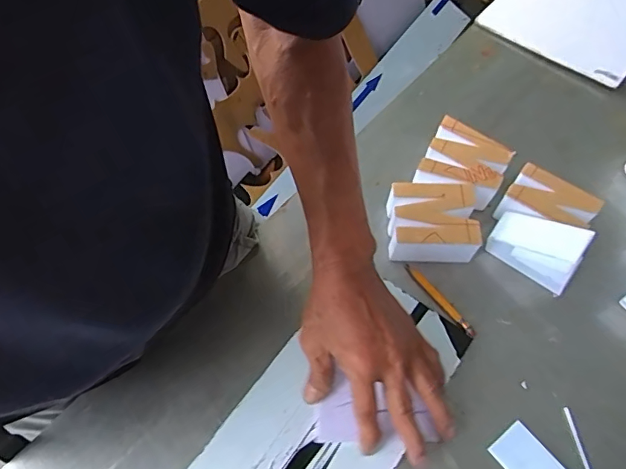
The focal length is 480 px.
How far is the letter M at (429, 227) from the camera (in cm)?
50.3
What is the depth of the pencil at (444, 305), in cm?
48.2
